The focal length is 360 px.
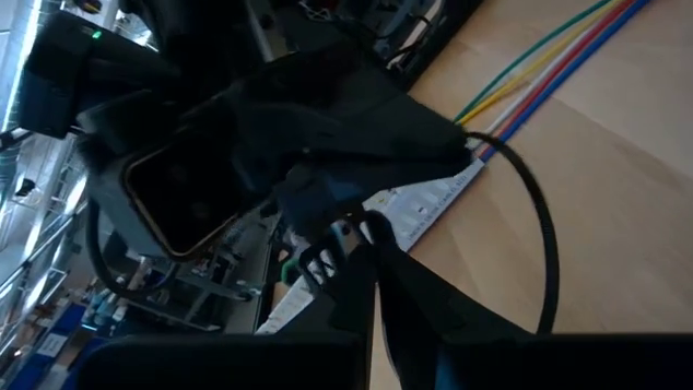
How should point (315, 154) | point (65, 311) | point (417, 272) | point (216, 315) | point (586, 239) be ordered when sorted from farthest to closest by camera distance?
point (65, 311)
point (216, 315)
point (586, 239)
point (315, 154)
point (417, 272)

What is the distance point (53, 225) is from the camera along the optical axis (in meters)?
4.261

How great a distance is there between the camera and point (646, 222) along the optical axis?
17.7cm

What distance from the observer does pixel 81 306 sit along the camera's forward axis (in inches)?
158.78

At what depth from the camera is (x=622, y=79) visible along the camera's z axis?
0.231m

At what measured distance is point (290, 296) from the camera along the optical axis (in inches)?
16.04

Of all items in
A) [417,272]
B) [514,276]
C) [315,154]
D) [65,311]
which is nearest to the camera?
[417,272]

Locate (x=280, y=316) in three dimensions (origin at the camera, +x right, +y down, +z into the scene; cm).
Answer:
(-7.8, 14.4, 41.9)

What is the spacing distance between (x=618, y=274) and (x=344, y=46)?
0.174 m

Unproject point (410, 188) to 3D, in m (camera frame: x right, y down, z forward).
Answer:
(0.055, -0.006, 0.303)

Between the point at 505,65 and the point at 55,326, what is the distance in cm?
518.2

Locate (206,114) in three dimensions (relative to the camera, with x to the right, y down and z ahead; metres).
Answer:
(-0.061, -0.035, 0.154)

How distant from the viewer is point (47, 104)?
17.1cm

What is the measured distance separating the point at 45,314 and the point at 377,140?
5.674 metres

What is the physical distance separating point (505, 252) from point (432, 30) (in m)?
0.379

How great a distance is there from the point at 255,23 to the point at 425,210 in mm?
220

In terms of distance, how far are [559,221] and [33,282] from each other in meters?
5.694

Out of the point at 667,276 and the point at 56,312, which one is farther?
the point at 56,312

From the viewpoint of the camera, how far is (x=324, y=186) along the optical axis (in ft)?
0.456

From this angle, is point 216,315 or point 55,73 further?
point 216,315

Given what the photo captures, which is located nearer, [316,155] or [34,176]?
[316,155]

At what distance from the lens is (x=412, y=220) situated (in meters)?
0.318

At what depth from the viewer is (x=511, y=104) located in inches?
12.39
